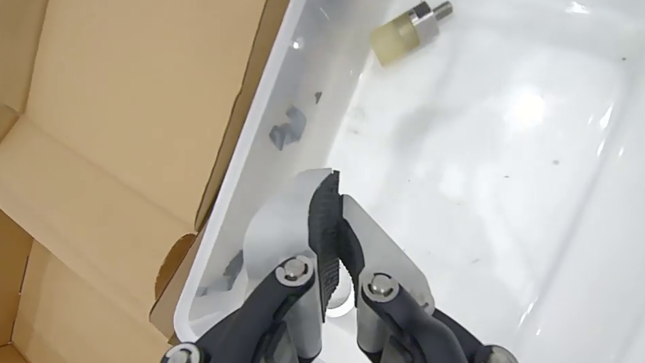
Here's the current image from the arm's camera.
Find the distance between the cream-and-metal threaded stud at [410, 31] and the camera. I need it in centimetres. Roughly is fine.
22
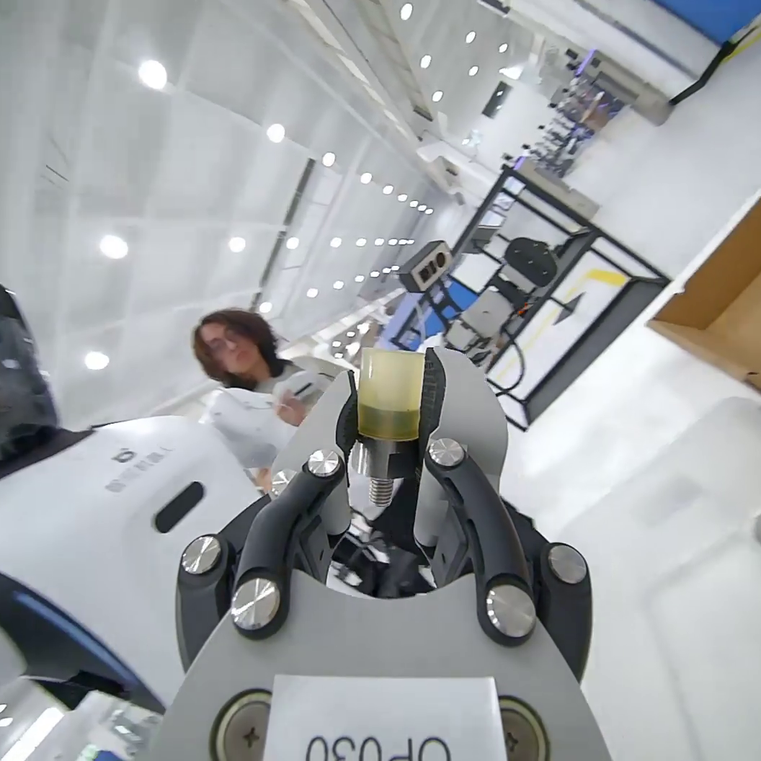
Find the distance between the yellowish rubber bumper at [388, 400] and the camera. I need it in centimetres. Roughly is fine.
12
